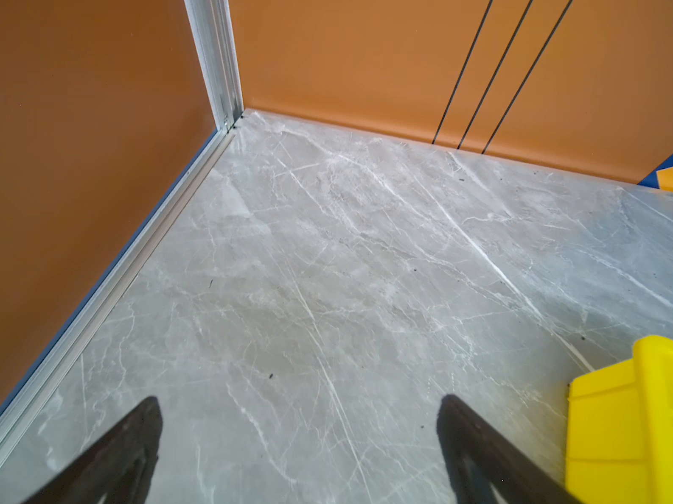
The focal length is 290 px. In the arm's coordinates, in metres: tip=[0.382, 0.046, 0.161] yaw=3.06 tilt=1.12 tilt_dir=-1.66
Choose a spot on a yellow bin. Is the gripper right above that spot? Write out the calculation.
Yellow bin: pixel (644, 407)
Spot straight below the gripper: (299, 452)
Gap right in the image ≈ 0.199 m
Gap up in the image ≈ 0.013 m
Image right, in the arm's axes = (cos(yaw), sin(yaw)) = (cos(3.06), sin(3.06)) = (-0.997, 0.082)
Image up, in the arm's axes = (-sin(yaw), cos(yaw)) = (-0.082, -0.997)
Move = gap right · image right + gap up · image up = 0.199 · (-0.997, 0.082) + 0.013 · (-0.082, -0.997) = (-0.199, 0.003) m
New position = tip + move = (0.382, 0.046) + (-0.199, 0.003) = (0.183, 0.049) m
Length of the move = √((-0.199)² + 0.003²) = 0.199 m
Lined up (within 0.02 m)? 0.199 ≥ 0.02, so no
